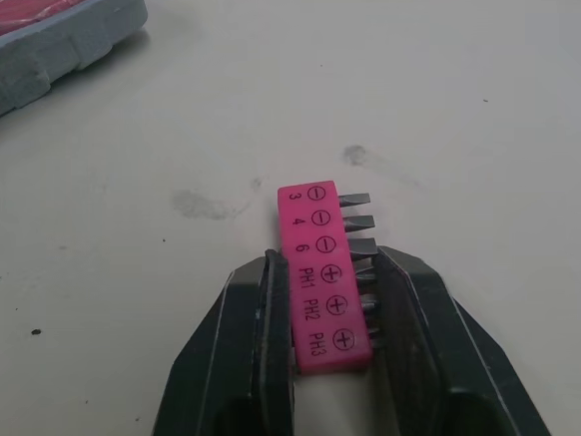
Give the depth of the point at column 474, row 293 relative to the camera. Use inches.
3.7 in.
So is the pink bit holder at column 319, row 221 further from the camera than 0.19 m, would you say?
No.
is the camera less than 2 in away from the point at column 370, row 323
No.
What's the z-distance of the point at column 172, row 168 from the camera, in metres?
0.124 m.
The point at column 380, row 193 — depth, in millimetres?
116 mm.
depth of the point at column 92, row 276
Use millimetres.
102 mm.
